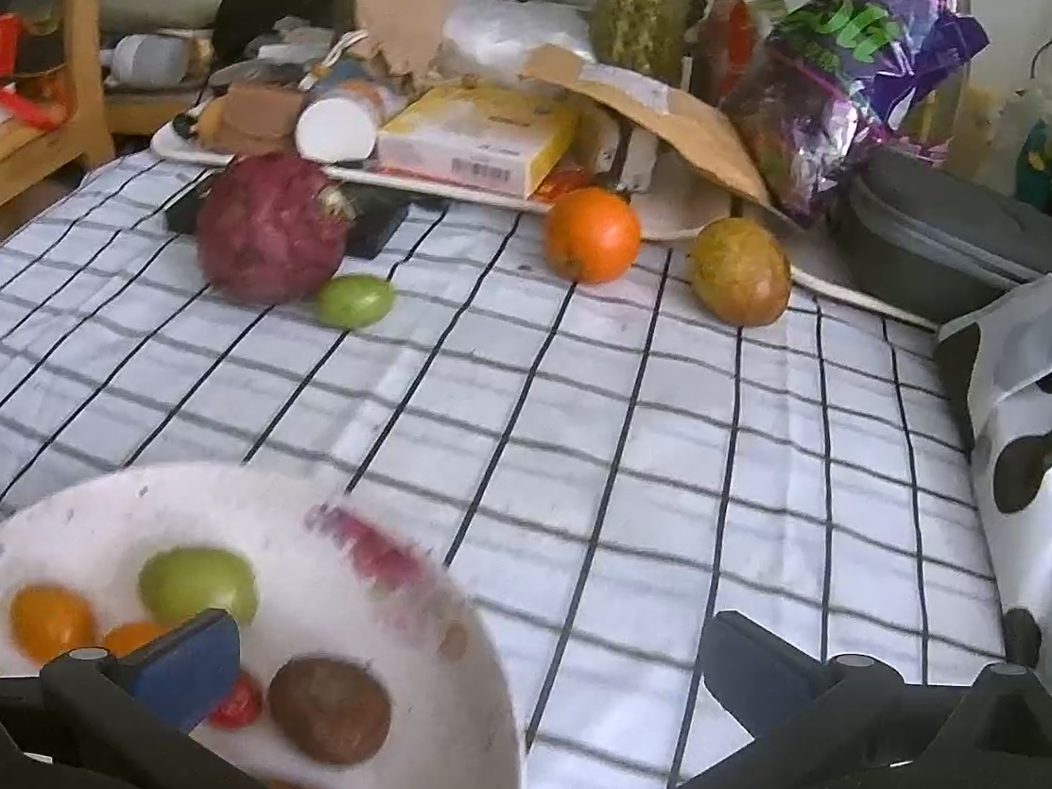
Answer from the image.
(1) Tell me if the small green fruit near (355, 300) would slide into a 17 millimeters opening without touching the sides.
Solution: No
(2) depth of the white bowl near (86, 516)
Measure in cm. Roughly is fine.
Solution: 22
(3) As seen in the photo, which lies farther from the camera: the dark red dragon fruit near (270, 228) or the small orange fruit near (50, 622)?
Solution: dark red dragon fruit
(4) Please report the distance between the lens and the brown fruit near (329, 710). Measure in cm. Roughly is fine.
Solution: 18
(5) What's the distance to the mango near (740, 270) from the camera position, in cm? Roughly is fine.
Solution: 33
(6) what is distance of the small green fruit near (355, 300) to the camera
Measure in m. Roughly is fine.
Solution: 0.33
